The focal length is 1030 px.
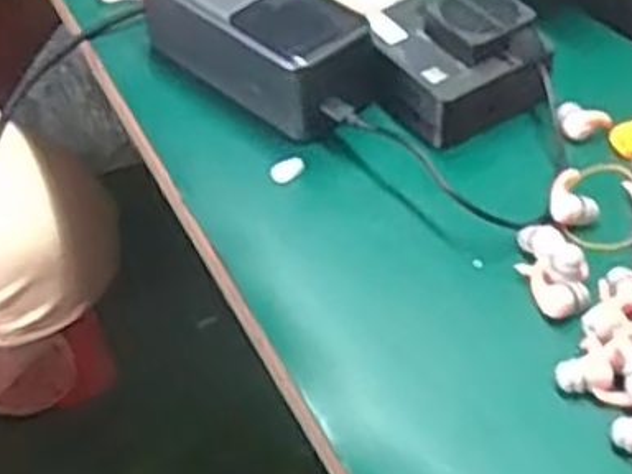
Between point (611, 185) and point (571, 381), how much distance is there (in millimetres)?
119

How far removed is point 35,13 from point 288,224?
0.70 metres

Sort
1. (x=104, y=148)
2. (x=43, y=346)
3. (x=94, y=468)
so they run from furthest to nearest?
(x=104, y=148) > (x=94, y=468) > (x=43, y=346)

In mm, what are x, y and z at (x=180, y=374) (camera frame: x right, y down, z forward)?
(-178, 179, 1364)

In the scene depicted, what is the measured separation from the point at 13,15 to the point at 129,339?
48.9 centimetres

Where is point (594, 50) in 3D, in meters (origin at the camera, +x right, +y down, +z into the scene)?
(0.142, -0.095, 0.526)

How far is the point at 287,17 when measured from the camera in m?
0.50

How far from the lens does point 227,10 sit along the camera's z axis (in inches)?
19.54

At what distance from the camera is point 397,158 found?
480 millimetres

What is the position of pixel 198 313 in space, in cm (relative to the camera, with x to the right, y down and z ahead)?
(-15.6, 10.1, 137.2)

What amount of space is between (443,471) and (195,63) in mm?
255

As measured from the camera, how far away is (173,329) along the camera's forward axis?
1.37m

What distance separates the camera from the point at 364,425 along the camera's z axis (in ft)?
1.30

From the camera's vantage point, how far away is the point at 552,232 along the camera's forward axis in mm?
440

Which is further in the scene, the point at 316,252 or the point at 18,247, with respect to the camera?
the point at 18,247

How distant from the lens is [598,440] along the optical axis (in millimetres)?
391

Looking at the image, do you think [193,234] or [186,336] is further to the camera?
[186,336]

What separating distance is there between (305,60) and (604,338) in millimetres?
182

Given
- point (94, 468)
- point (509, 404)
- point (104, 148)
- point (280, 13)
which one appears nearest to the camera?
point (509, 404)

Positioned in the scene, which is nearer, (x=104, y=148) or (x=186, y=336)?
(x=186, y=336)

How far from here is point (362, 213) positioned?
0.47 m

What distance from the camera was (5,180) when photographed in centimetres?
71.7

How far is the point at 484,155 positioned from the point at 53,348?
715 millimetres
